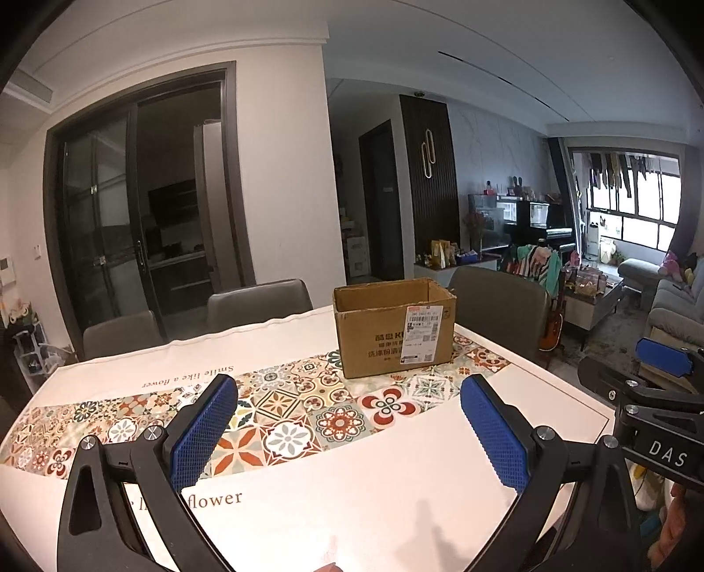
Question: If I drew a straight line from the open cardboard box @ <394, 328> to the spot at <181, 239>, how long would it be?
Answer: ~360.5 centimeters.

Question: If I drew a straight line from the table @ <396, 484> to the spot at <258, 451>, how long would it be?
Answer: ~21.2 centimeters.

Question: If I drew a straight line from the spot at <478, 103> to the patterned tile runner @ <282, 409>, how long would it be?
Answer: ~360.3 centimeters.

